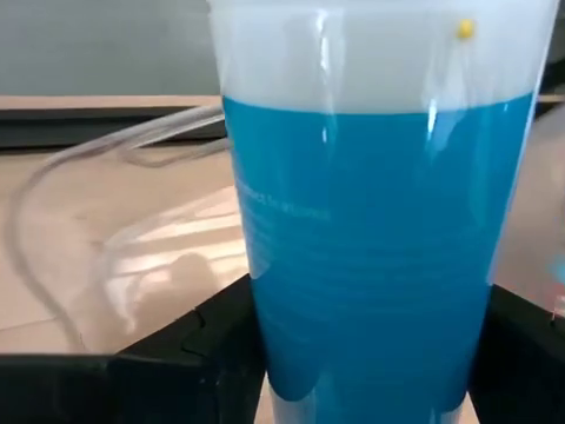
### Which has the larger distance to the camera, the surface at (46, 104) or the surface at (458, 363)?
The surface at (46, 104).

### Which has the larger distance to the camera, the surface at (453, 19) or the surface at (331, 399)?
The surface at (331, 399).

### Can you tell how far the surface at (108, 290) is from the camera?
23.2 cm.

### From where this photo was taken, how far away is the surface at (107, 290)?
23.2 cm.

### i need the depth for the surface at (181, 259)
24.8 cm.

